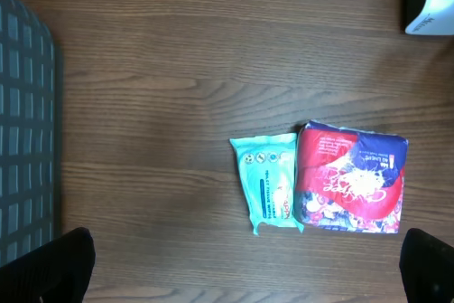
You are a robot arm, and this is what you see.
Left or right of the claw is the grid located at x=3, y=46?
left
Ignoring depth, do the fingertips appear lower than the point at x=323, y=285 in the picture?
No.
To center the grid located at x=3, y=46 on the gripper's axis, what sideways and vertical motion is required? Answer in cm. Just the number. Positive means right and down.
[-21.3, -3.4]
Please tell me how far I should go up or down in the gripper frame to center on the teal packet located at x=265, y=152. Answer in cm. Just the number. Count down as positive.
10.6
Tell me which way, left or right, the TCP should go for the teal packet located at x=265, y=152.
right
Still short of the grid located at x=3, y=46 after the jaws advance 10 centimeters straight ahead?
Yes.
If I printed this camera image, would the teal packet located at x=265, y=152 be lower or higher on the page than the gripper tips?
Higher.
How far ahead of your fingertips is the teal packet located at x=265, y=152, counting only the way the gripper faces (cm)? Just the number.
26.2
